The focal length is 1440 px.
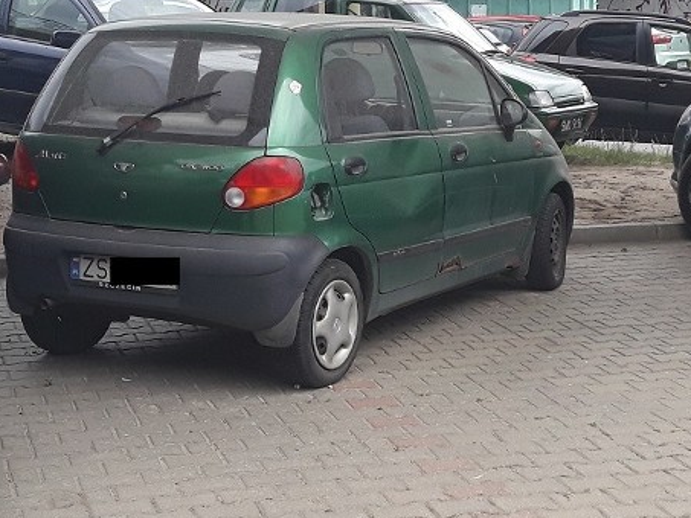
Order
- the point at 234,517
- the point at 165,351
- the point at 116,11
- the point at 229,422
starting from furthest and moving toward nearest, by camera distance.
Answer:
the point at 116,11 > the point at 165,351 > the point at 229,422 > the point at 234,517

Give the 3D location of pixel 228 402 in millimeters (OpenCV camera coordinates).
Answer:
(-527, 647, 6493)

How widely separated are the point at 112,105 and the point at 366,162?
122cm

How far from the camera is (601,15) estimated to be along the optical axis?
16.3m

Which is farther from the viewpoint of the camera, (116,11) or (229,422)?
(116,11)

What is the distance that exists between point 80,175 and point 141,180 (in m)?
0.33

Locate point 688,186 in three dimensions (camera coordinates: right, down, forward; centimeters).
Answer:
(242, -51, 1016)

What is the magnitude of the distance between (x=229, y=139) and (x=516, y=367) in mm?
1879

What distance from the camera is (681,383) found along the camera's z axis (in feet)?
22.5

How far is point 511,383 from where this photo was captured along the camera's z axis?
686cm

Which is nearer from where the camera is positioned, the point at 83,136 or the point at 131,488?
the point at 131,488

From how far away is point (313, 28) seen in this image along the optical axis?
682 centimetres

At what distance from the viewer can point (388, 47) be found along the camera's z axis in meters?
7.35

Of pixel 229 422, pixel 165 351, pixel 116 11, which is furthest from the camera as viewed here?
pixel 116 11

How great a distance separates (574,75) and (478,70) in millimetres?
8006

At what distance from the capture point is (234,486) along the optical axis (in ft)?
17.7

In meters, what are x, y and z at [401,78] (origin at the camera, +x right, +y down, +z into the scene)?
(0.29, -0.92, 7.36)

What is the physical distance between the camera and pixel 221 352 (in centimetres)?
739

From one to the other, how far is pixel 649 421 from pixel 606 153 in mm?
8017

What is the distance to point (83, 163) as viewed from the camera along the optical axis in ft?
21.7

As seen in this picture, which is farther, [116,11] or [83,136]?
[116,11]

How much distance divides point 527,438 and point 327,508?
118 centimetres

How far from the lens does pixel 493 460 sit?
571cm
